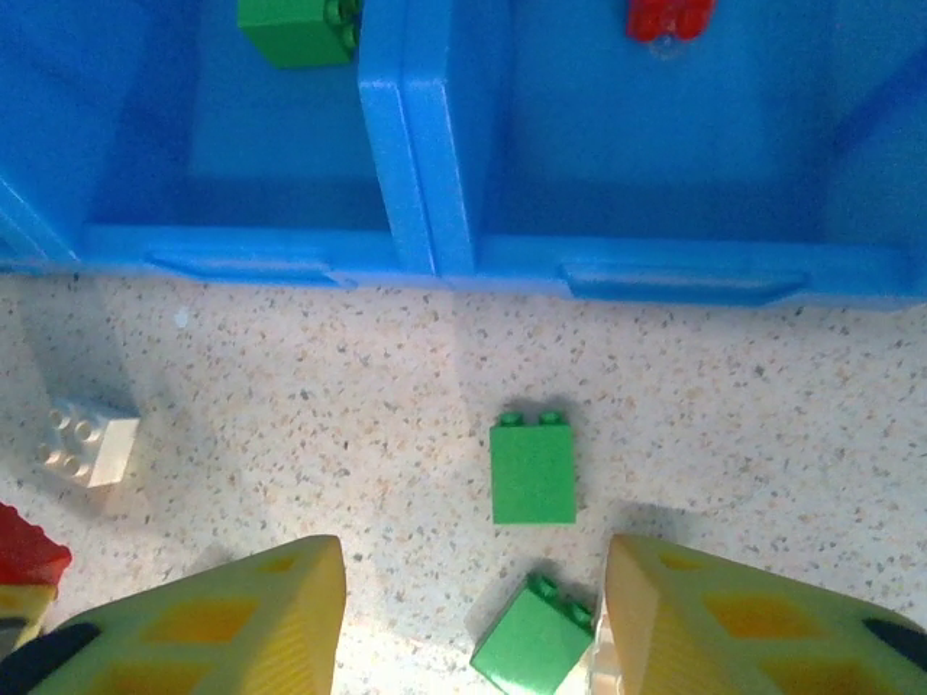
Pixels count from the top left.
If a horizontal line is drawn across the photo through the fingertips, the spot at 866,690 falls below it.
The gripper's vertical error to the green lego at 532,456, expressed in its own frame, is 6.0 centimeters down.
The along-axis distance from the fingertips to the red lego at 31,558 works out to 8.7 centimeters.
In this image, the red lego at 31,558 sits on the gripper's left.
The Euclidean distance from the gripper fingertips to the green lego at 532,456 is 12.8 centimeters.
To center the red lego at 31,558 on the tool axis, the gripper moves 16.6 centimeters left and 9.1 centimeters down.
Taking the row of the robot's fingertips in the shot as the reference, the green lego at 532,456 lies above it.
